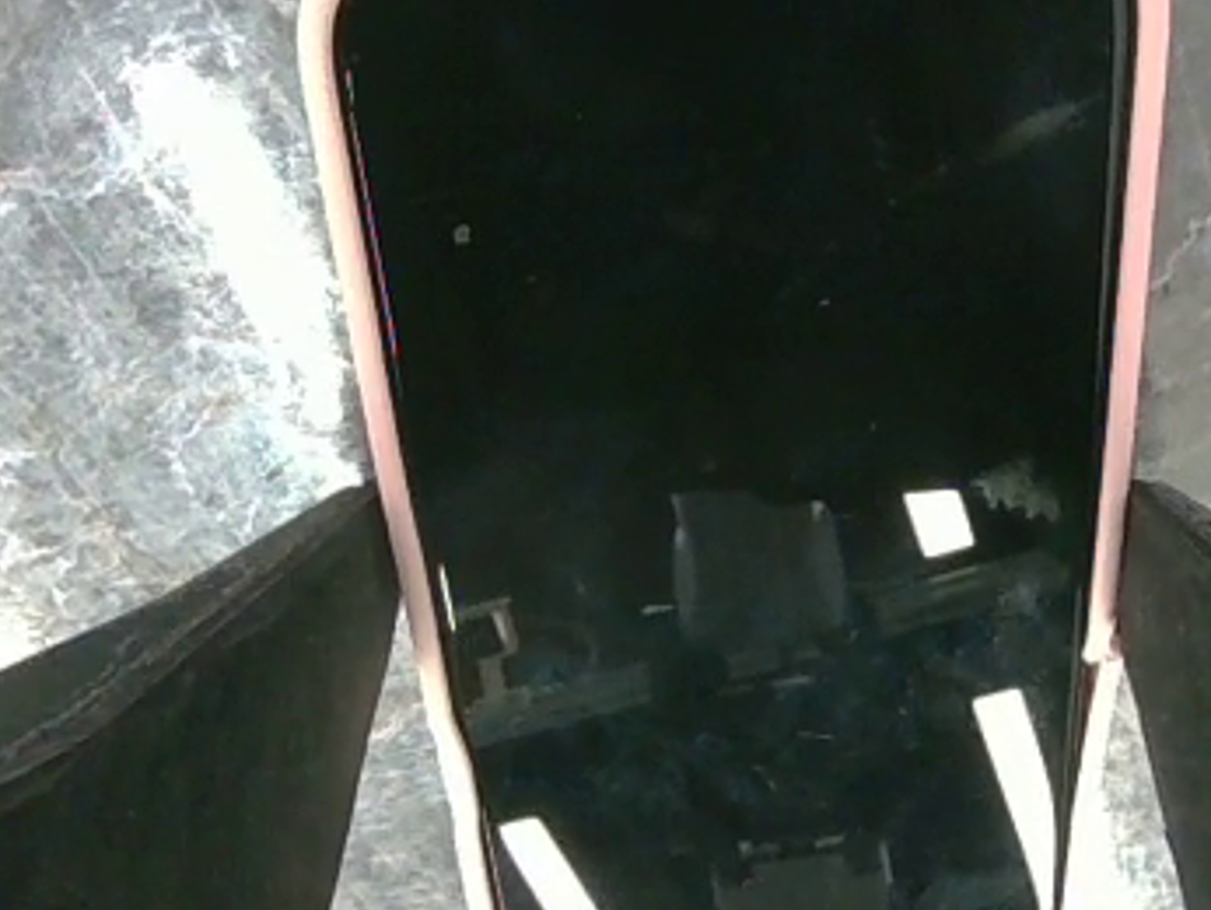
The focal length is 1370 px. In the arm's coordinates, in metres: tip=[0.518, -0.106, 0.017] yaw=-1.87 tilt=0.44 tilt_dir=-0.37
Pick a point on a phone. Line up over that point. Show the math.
Phone: pixel (743, 362)
Going straight down, the gripper lands at: (749, 515)
Offset right in the picture: about 0.000 m
Offset up in the picture: about 0.022 m
Picture right, in the arm's axes = (cos(yaw), sin(yaw)) = (cos(-1.87), sin(-1.87)) = (-0.295, -0.956)
Picture up, in the arm's axes = (-sin(yaw), cos(yaw)) = (0.956, -0.295)
Move = offset right * picture right + offset up * picture up = 0.000 * (-0.295, -0.956) + 0.022 * (0.956, -0.295) = (0.021, -0.006) m
New position = tip + move = (0.518, -0.106) + (0.021, -0.006) = (0.539, -0.112) m
Distance to move = sqrt(0.021^2 + (-0.006)^2) = 0.022 m
Already lined up (within 0.02 m)? 0.022 >= 0.02, so no
